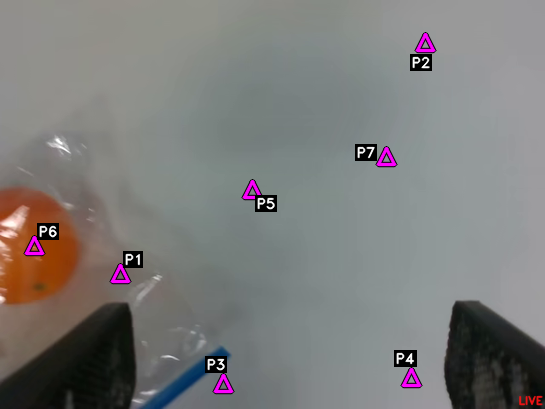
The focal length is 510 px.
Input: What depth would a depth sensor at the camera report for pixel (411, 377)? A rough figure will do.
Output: I'd say 31 cm.
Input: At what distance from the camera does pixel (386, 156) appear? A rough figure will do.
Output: That's 36 cm.
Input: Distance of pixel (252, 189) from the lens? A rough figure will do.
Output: It's roughly 37 cm from the lens.
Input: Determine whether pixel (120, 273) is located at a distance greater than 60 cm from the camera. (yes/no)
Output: No
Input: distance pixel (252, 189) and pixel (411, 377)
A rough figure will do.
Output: I get 16 cm.
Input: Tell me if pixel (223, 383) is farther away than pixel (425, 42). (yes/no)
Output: No
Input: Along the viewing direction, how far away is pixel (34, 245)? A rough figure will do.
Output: Somewhere near 33 cm.
